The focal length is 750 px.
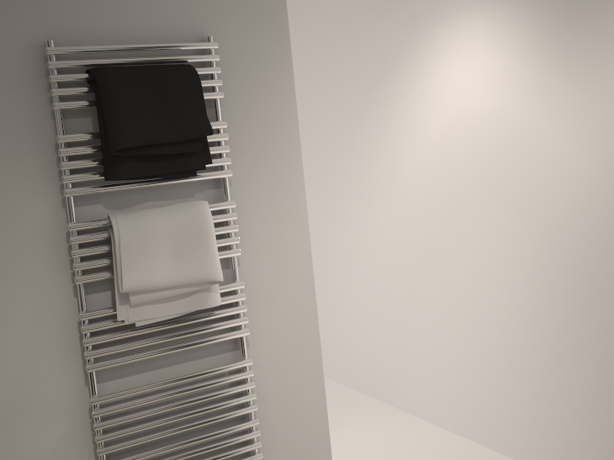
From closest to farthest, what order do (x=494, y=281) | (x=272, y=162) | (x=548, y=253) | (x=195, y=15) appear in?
(x=195, y=15)
(x=272, y=162)
(x=548, y=253)
(x=494, y=281)

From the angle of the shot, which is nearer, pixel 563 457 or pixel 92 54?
pixel 92 54

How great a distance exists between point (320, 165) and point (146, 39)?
2.74 m

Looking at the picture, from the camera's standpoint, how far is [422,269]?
3960mm

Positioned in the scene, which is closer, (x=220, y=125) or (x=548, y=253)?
(x=220, y=125)

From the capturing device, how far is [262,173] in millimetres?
2207

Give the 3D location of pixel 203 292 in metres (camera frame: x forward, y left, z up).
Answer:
(2.05, 0.28, -0.17)

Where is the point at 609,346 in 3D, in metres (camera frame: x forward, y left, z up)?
(3.01, -1.19, -0.46)

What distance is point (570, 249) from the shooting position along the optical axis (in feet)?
10.2

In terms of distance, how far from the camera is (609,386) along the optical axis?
304cm

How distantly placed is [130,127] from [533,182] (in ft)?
6.42

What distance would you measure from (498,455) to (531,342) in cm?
64

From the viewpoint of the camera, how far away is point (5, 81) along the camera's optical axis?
1.83m

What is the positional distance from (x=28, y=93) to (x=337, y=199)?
2.87 metres

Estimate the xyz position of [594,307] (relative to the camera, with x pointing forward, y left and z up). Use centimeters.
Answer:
(304, -115, -31)

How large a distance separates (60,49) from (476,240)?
2291 millimetres

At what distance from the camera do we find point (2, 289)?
1.86m

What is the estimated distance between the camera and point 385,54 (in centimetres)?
396

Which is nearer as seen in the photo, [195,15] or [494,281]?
[195,15]

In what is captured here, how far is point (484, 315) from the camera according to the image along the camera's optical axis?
11.8ft

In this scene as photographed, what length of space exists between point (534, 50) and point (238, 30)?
1494 mm

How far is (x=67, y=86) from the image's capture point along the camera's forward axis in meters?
1.91

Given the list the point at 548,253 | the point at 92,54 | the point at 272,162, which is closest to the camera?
the point at 92,54
